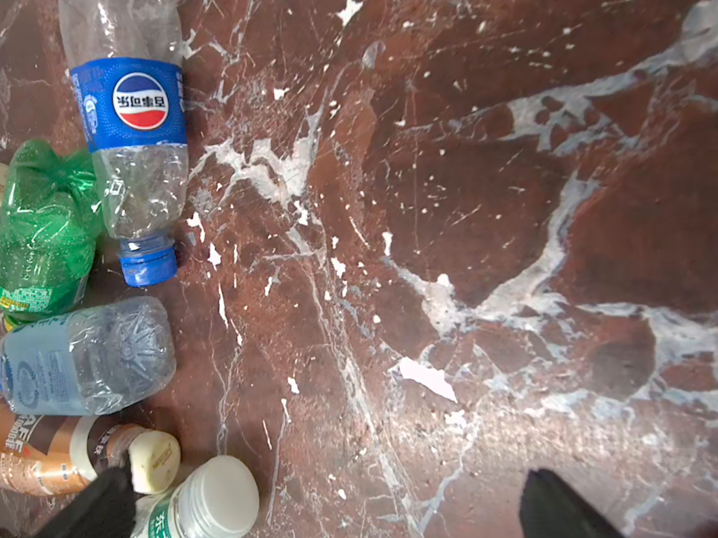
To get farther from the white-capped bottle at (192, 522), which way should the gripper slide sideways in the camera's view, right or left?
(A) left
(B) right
B
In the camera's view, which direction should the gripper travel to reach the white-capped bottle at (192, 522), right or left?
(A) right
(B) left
B
